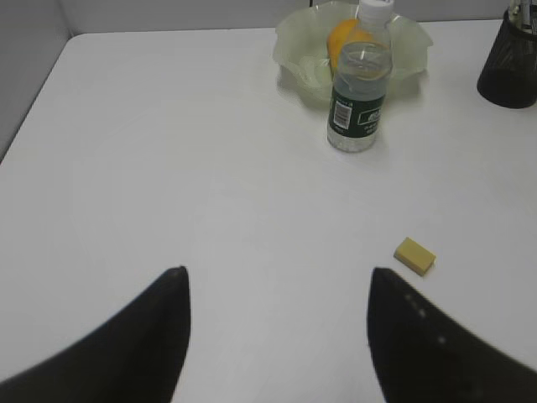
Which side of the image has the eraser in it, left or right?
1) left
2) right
2
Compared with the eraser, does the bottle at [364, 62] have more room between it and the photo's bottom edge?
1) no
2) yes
2
